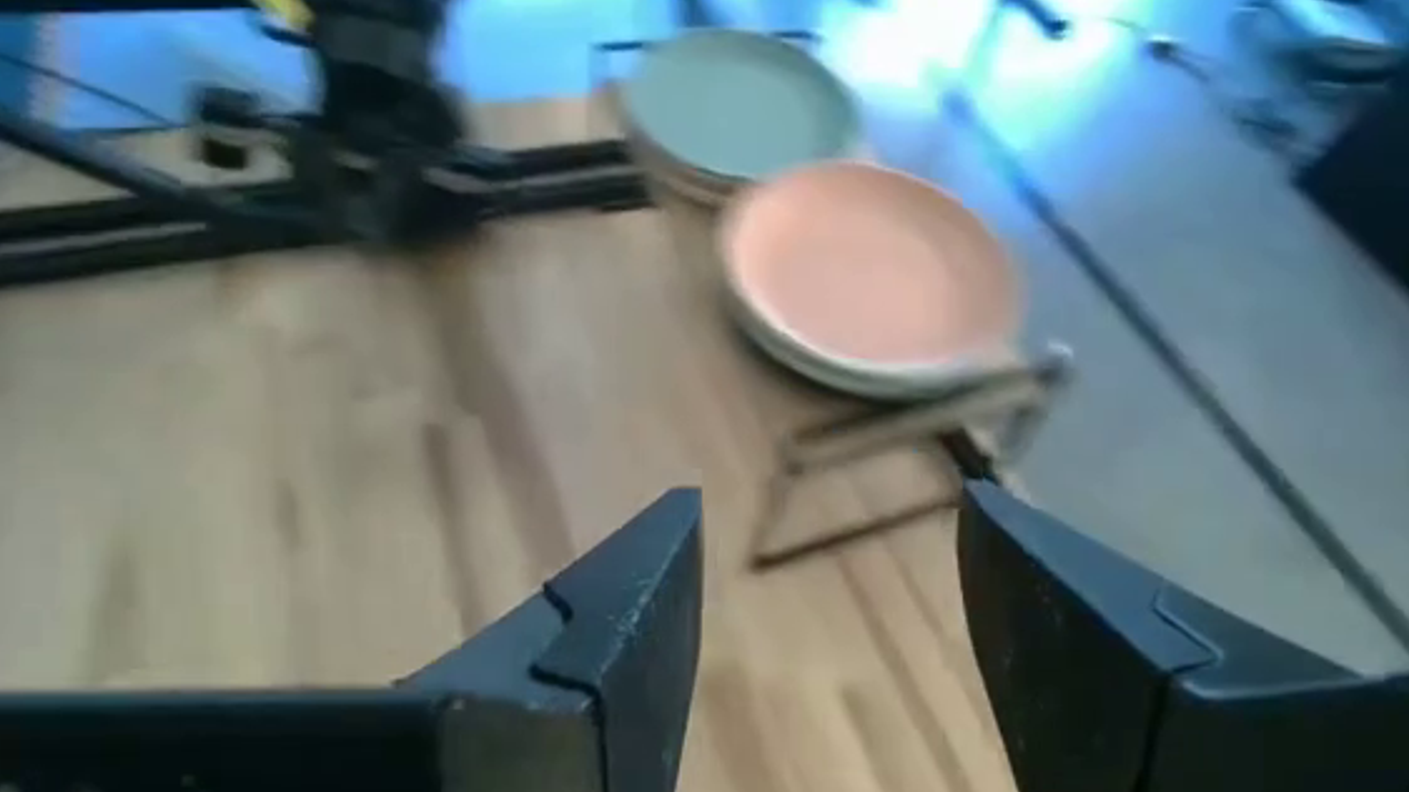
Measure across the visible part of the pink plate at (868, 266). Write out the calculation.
Actual size ~ 20.2 cm
Opposite edges: (723, 233), (1022, 307)
Apparent size = sqrt((1022 - 723)**2 + (307 - 233)**2) = 308 px
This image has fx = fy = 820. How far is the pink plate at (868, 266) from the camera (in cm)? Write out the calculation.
Distance from the camera = focal length * actual size / apparent size = 820 * 20.2 / 308 = 53.8 cm
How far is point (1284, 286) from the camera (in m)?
2.35
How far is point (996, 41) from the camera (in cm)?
292.7
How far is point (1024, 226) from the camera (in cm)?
231.9
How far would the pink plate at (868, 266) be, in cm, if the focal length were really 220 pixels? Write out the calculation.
Distance from the camera = focal length * actual size / apparent size = 220 * 20.2 / 308 = 14.4 cm
